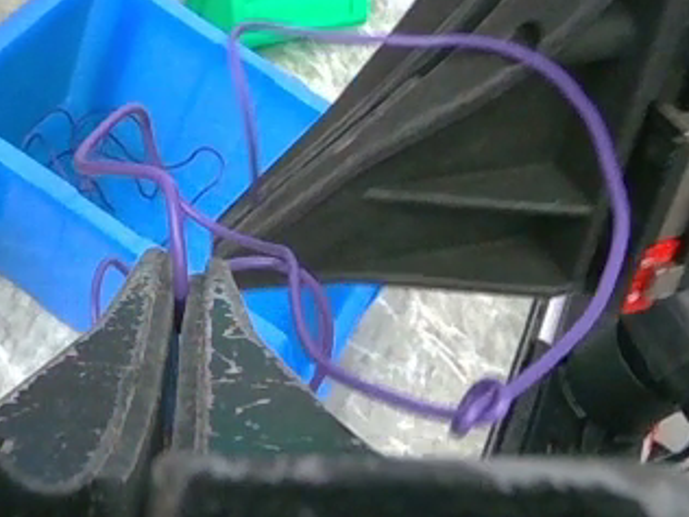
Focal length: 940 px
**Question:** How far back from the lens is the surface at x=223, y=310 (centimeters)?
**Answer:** 11.4 centimeters

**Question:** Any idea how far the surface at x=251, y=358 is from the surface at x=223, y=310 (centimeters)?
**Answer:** 1.6 centimeters

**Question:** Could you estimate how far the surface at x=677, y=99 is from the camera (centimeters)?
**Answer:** 18.7 centimeters

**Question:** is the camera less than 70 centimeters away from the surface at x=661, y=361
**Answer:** yes

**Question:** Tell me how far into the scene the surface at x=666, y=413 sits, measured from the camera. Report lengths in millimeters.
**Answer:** 573 millimeters

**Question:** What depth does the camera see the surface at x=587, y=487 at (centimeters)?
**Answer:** 3.6 centimeters

